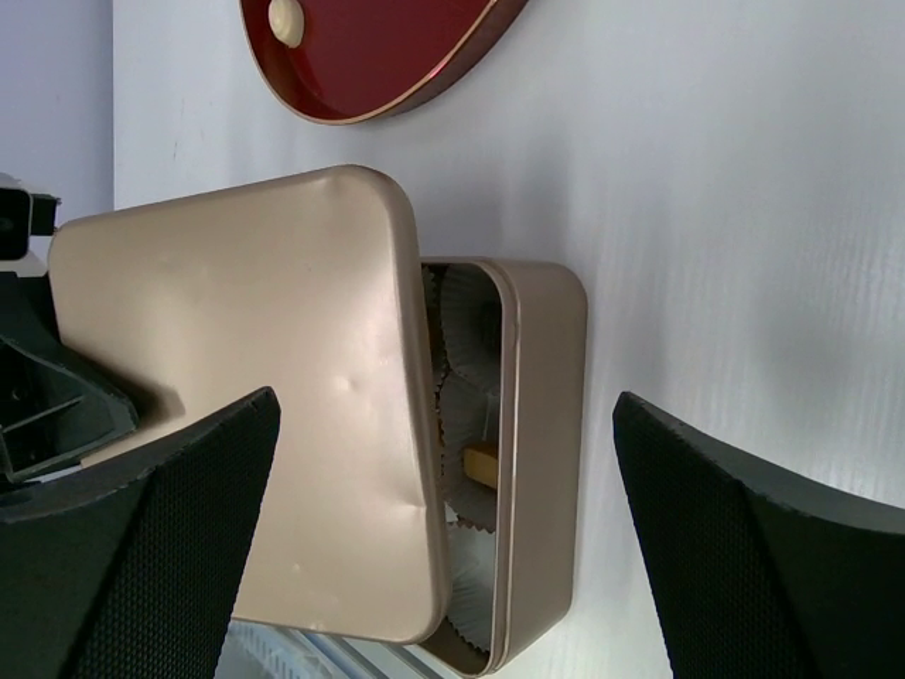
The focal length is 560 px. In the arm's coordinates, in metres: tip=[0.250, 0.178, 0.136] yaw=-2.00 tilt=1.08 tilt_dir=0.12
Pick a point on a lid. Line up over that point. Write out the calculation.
Lid: at (280, 283)
Where the gripper would land: (643, 377)
Offset right in the image ≈ -0.082 m
Offset up in the image ≈ 0.036 m
Image right, in the arm's axes = (cos(yaw), sin(yaw)) = (cos(-2.00), sin(-2.00)) = (-0.416, -0.909)
Image up, in the arm's axes = (-sin(yaw), cos(yaw)) = (0.909, -0.416)
Move = offset right × image right + offset up × image up = -0.082 × (-0.416, -0.909) + 0.036 × (0.909, -0.416) = (0.067, 0.060) m
Goal = tip + move = (0.250, 0.178) + (0.067, 0.060) = (0.317, 0.238) m
Distance to move = √(0.067² + 0.060²) = 0.090 m
Lined up before moving (within 0.02 m)? 0.090 ≥ 0.02, so no
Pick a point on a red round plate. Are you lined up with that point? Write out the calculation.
Red round plate: at (372, 57)
Where the gripper would land: (643, 377)
Offset right in the image ≈ -0.172 m
Offset up in the image ≈ 0.186 m
Image right, in the arm's axes = (cos(yaw), sin(yaw)) = (cos(-2.00), sin(-2.00)) = (-0.416, -0.909)
Image up, in the arm's axes = (-sin(yaw), cos(yaw)) = (0.909, -0.416)
Move = offset right × image right + offset up × image up = -0.172 × (-0.416, -0.909) + 0.186 × (0.909, -0.416) = (0.241, 0.079) m
Goal = tip + move = (0.250, 0.178) + (0.241, 0.079) = (0.491, 0.257) m
Distance to move = √(0.241² + 0.079²) = 0.254 m
Lined up (within 0.02 m)? 0.254 ≥ 0.02, so no
